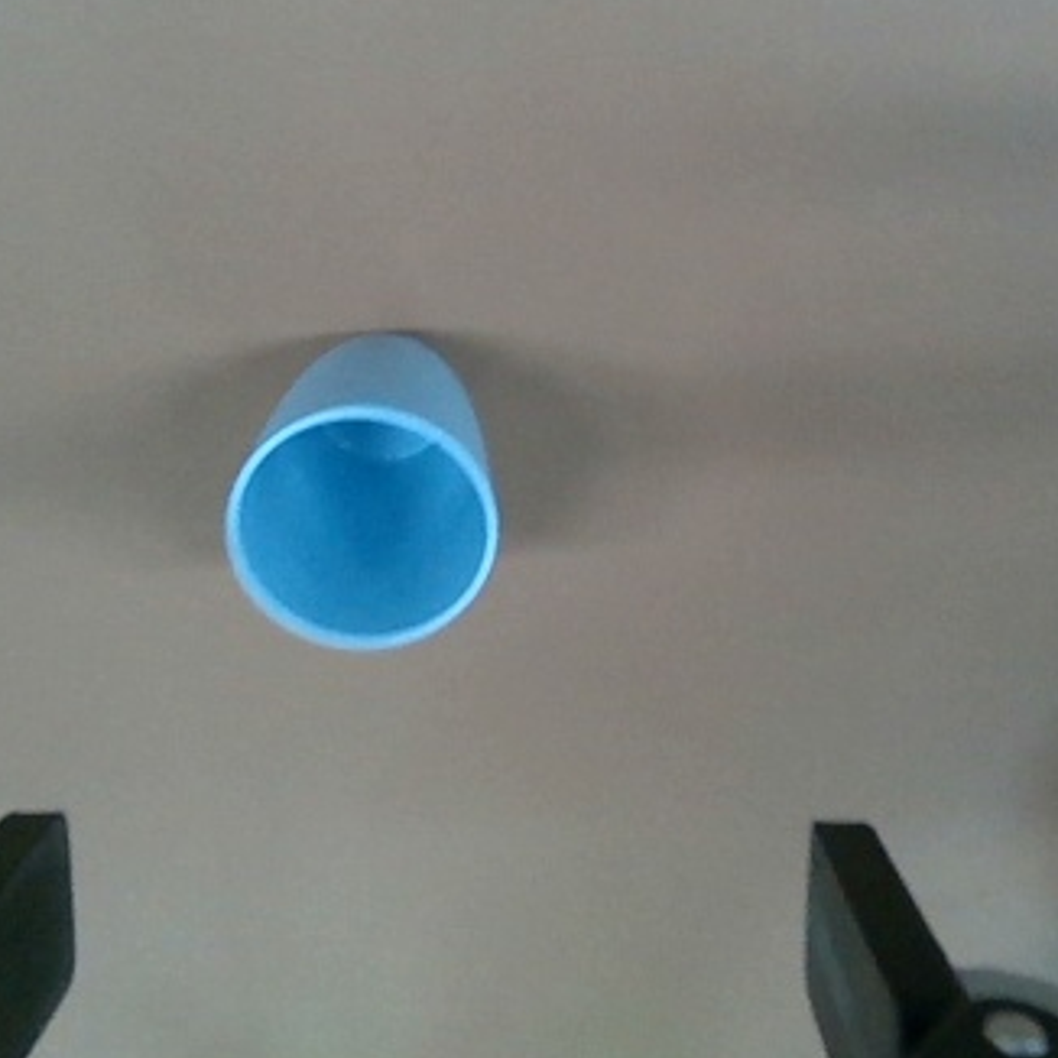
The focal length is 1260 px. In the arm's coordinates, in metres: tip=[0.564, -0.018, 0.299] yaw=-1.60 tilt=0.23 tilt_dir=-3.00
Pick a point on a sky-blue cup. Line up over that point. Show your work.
Sky-blue cup: at (365, 501)
Where the gripper would land: (458, 275)
Error right in the picture ≈ -0.036 m
Error up in the picture ≈ -0.076 m
Picture right, in the arm's axes = (cos(yaw), sin(yaw)) = (cos(-1.60), sin(-1.60)) = (-0.029, -1.000)
Picture up, in the arm's axes = (-sin(yaw), cos(yaw)) = (1.000, -0.029)
Move = error right × picture right + error up × picture up = -0.036 × (-0.029, -1.000) + (-0.076) × (1.000, -0.029) = (-0.075, 0.038) m
New position = tip + move = (0.564, -0.018) + (-0.075, 0.038) = (0.489, 0.020) m
Length of the move = √((-0.075)² + 0.038²) = 0.084 m
Lined up before the move (within 0.02 m)? 0.084 ≥ 0.02, so no
